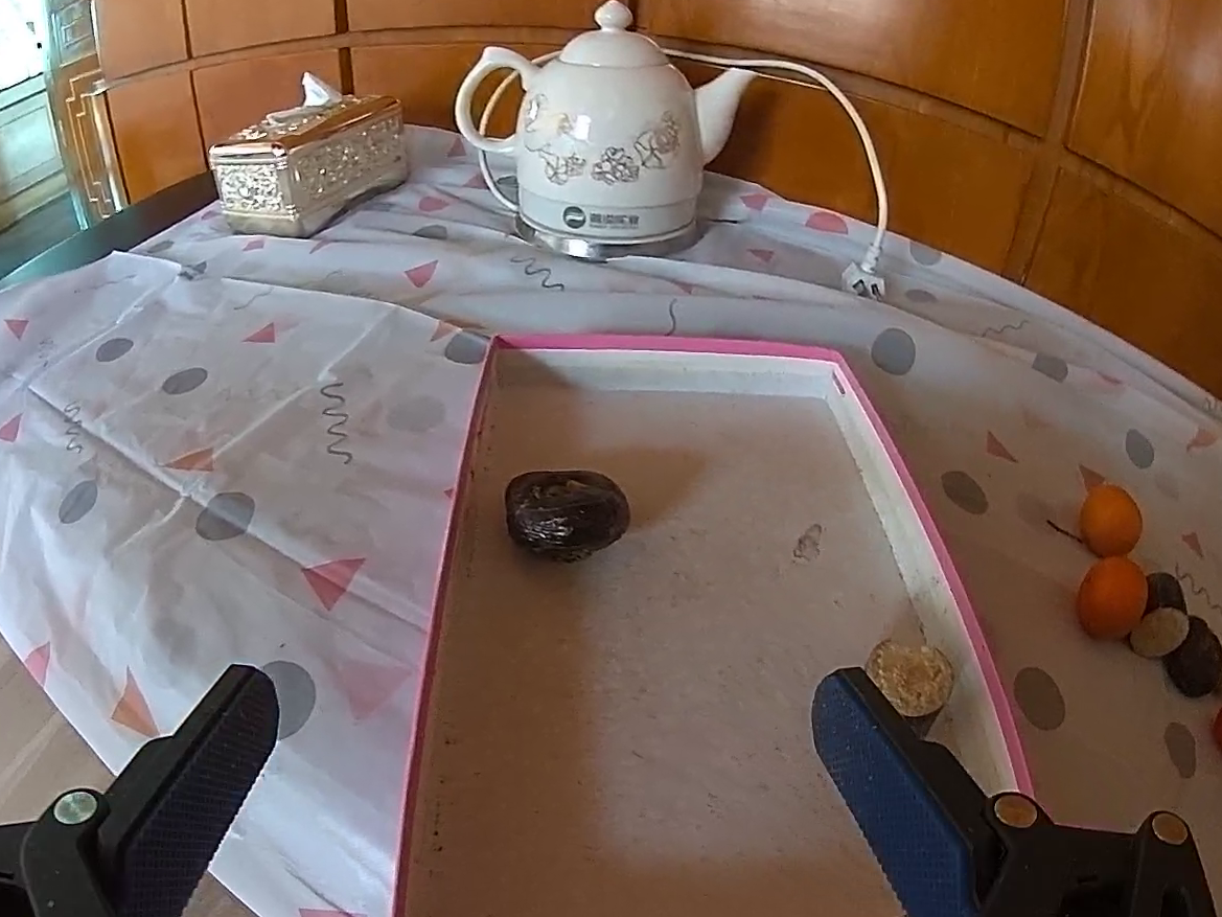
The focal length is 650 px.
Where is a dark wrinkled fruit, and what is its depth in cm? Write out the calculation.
Position in the image: (566, 513)
Edges: (505, 516), (629, 516)
Size in the image = 629 - 505 = 124 px
Real size ≈ 4.5 cm
Distance = focal length × real size / size in the image = 650 × 4.5 / 124 = 23.6 cm
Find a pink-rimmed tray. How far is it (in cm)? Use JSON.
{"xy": [445, 590], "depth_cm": 20.5}
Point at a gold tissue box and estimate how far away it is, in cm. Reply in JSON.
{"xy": [309, 166], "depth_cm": 49.0}
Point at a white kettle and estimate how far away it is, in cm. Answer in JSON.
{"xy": [613, 140], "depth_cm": 40.5}
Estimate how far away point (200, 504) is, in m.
0.274
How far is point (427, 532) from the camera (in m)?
0.264
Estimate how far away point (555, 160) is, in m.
0.426
